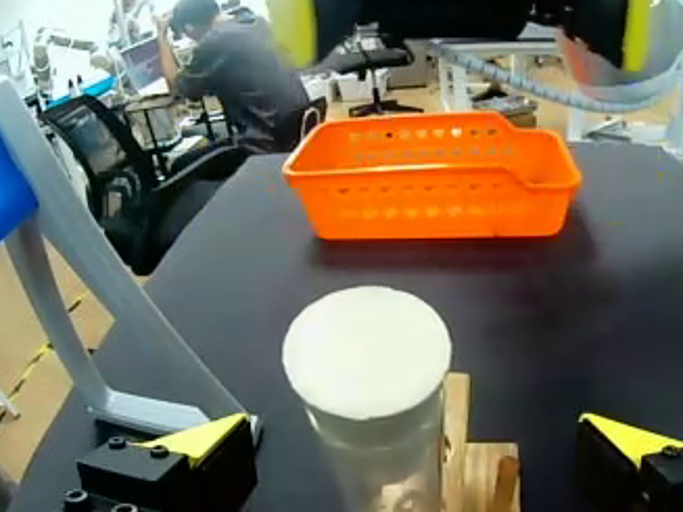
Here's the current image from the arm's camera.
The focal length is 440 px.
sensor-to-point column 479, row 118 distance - 488 mm.
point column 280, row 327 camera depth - 388 mm.
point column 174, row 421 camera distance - 305 mm.
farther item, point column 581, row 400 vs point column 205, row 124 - Point column 205, row 124.
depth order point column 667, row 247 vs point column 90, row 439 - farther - Point column 667, row 247.
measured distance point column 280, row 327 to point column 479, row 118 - 327 mm.
